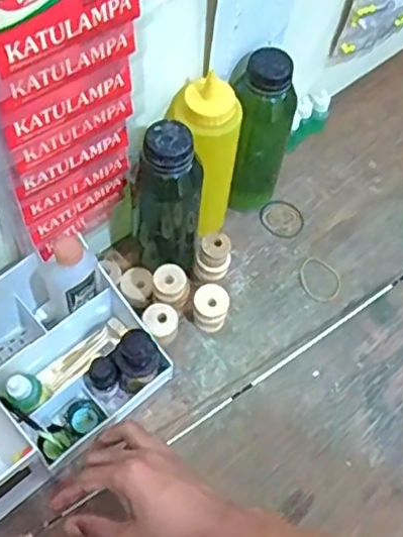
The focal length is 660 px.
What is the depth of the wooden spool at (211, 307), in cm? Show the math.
Endpoints: (211, 283), (211, 333)
True size ≈ 4.8 cm
Size in the image = 333 - 283 = 50 px
Depth = focal length * true size / size in the image = 660 * 4.8 / 50 = 63.4 cm
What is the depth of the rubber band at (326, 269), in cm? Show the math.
Endpoints: (317, 257), (317, 301)
True size ≈ 4.6 cm
Size in the image = 301 - 257 = 44 px
Depth = focal length * true size / size in the image = 660 * 4.6 / 44 = 69.0 cm
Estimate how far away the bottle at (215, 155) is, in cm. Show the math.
Endpoints: (185, 85), (223, 225)
True size ≈ 13.7 cm
Size in the image = sqrt((223 - 185)^2 + (225 - 85)^2) = 145 px
Depth = focal length * true size / size in the image = 660 * 13.7 / 145 = 62.4 cm
